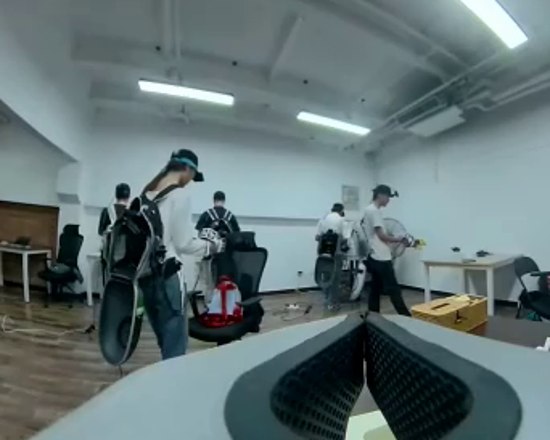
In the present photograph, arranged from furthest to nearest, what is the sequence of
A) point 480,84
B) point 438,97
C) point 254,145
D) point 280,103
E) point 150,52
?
point 254,145 → point 280,103 → point 150,52 → point 438,97 → point 480,84

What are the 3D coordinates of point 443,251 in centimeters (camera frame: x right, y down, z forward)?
(271.1, 59.2, 336.8)

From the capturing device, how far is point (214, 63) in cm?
320.6

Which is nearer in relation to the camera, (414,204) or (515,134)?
(515,134)

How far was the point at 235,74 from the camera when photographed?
327.0 cm

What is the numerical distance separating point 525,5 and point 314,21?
2547 millimetres

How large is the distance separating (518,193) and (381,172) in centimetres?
300.6

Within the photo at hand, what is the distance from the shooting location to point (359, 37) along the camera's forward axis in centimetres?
238.6

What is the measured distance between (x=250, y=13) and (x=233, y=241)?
250.2 cm

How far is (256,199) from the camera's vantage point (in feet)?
15.17

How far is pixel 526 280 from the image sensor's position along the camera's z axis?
1500 mm

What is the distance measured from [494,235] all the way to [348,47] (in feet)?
10.92

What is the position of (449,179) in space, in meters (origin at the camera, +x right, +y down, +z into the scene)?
(2.775, -0.640, 3.200)

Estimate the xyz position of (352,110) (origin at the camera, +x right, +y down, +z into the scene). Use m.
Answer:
(1.255, -1.901, 3.752)

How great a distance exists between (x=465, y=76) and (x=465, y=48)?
50.2 cm

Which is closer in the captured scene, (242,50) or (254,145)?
(242,50)

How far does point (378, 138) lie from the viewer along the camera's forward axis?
4.28 metres

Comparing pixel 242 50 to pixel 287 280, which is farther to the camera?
pixel 287 280

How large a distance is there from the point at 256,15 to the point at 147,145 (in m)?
2.87

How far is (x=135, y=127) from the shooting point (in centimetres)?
414.1

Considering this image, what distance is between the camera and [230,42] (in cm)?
280.2

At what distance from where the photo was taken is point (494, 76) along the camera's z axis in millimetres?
2089

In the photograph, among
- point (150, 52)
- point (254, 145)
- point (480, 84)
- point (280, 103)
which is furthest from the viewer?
point (254, 145)
